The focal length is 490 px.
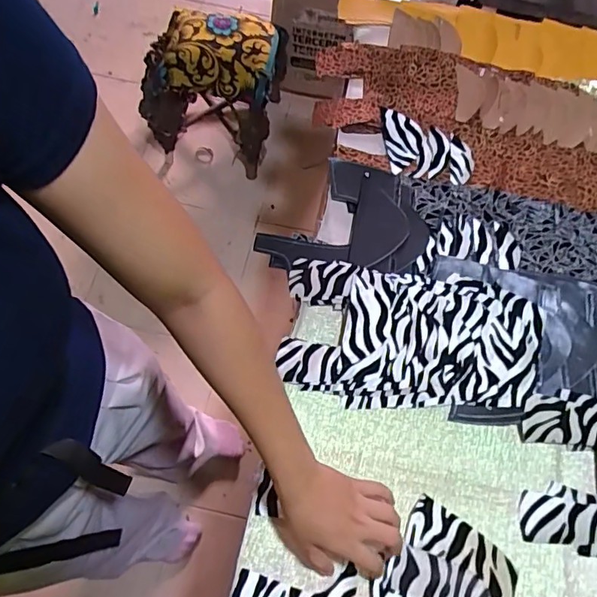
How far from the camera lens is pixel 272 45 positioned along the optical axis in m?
1.299

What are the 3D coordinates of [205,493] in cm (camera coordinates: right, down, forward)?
(-23.4, 49.0, 122.8)

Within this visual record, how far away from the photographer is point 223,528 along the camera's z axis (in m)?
1.185

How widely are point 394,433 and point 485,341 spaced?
153mm

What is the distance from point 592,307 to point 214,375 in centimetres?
47.1

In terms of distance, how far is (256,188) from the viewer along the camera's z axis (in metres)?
1.589

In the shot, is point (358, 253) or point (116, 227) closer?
point (116, 227)

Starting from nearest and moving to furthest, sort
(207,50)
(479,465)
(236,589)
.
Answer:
(236,589) → (479,465) → (207,50)

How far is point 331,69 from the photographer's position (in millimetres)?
759

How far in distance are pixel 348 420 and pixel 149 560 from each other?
86.1 centimetres

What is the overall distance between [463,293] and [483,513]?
248 millimetres

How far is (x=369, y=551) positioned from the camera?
45.6 cm

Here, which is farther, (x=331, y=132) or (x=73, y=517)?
(x=331, y=132)

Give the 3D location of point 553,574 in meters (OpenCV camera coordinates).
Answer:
(0.268, 0.289, 0.513)

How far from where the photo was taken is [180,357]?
1.295 meters

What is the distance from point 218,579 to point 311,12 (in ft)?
5.006

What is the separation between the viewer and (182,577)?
111.8 centimetres

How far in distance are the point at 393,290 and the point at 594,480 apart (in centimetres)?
30.1

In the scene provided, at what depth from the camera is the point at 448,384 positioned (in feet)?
1.857

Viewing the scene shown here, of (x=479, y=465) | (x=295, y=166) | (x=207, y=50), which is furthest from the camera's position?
(x=295, y=166)

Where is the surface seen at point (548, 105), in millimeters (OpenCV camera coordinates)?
(364, -281, 719)

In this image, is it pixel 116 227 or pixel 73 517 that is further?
pixel 73 517

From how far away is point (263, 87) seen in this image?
4.228 feet
